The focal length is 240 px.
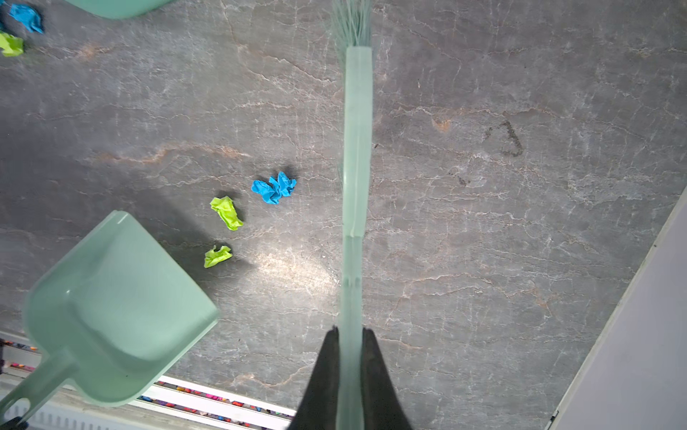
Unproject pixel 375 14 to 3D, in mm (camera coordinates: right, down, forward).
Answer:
(28, -185, 248)

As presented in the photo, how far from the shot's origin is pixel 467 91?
0.264m

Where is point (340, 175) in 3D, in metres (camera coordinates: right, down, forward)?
(-0.008, -0.034, 0.278)

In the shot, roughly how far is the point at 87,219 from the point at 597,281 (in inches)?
25.00

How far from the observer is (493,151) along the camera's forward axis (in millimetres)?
277

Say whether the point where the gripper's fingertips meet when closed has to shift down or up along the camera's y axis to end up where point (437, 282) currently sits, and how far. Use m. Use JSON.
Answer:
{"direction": "down", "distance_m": 0.039}

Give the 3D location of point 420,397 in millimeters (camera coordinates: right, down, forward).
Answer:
(102, 252, 340)

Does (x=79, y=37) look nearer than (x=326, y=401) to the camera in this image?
No

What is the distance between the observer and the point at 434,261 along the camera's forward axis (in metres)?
0.301

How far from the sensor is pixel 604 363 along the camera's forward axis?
0.340 meters

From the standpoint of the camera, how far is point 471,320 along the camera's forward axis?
318 millimetres

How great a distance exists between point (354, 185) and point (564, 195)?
326 mm

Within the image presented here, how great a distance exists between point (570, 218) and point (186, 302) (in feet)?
1.484

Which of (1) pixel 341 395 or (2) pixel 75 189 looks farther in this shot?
(2) pixel 75 189

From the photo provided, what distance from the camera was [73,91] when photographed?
10.09 inches

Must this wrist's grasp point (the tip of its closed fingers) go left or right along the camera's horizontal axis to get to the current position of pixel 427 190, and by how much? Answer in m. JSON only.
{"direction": "right", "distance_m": 0.095}

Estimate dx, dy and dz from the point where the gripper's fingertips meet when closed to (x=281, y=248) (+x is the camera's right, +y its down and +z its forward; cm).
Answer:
(-8.0, -0.4, 19.9)

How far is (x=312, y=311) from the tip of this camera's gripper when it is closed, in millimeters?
233

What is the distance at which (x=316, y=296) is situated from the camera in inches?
12.08

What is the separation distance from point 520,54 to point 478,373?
1.237 feet

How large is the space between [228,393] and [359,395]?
0.367 metres

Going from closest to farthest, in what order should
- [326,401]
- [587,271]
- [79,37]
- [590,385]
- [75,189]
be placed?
[326,401] < [79,37] < [75,189] < [587,271] < [590,385]

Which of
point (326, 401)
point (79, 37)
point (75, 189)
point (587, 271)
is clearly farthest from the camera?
point (587, 271)

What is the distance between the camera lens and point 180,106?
0.856 feet

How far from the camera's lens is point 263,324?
12.33 inches

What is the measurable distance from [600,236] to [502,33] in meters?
0.261

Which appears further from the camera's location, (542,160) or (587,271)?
(587,271)
